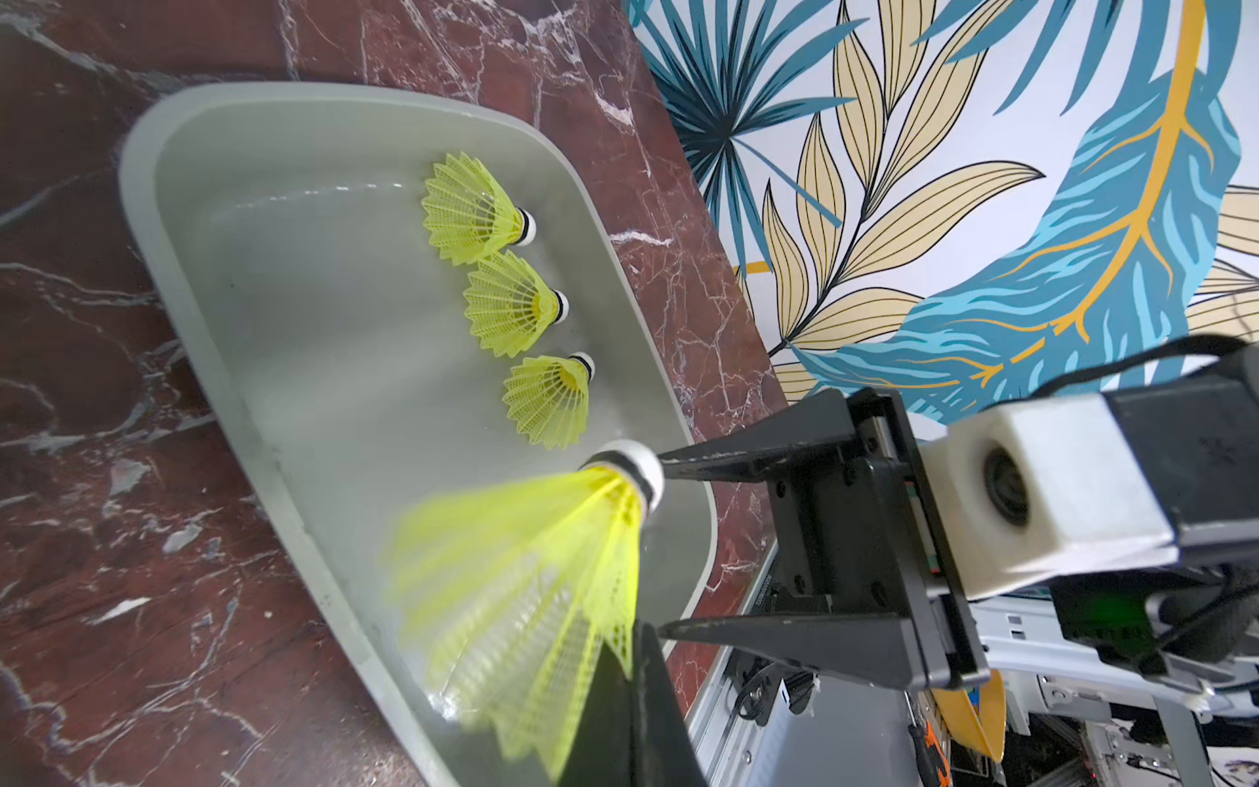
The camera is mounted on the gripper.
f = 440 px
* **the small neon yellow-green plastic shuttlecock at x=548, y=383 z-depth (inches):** 13.4
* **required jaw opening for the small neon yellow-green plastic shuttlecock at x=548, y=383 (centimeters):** 6.1
